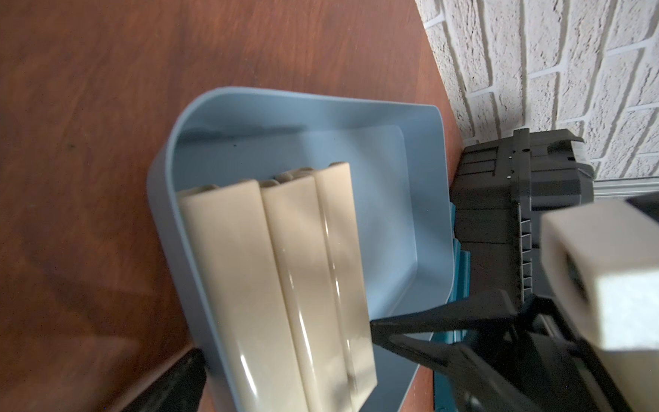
**Which is closer: the point at (152, 0), the point at (553, 41)?
Options: the point at (553, 41) | the point at (152, 0)**
the point at (152, 0)

**Give me the depth of the light blue storage box @ (287, 136).
Options: 32.5 cm | 21.8 cm | 14.6 cm | 48.6 cm**
14.6 cm

**Where along the depth axis is the point at (257, 9), counting from the camera?
Options: 9.2 cm | 13.3 cm**
13.3 cm

**How far into the scene is the point at (107, 241), counting from the camera?
Options: 43.5 cm | 8.4 cm | 14.5 cm | 25.1 cm**
8.4 cm

